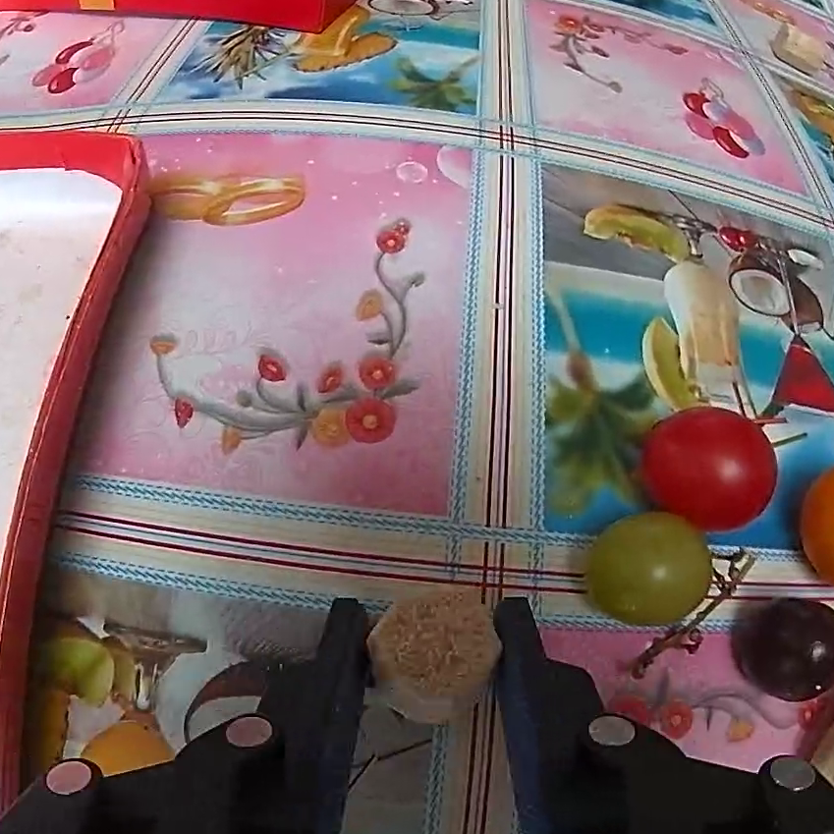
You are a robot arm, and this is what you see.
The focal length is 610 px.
[request] Reading the objects left to right like words in a sentence, does the tan cane stub come after or before the dark plum?
[reply] before
[request] A graduated filter darkens the photo progressively toward its top edge. Which of the dark plum or the red tomato at pixel [710, 470] gets darkened more?
[reply] the red tomato
[request] Sweeping the tan cane stub closer to the dark plum: fingers go on which side of the tan cane stub, right or left, in the camera view?
[reply] left
[request] Measuring sideways from the red tomato at pixel [710, 470], which edge of the frame, left or right, could a ruler reach only in the longest distance?
[reply] left
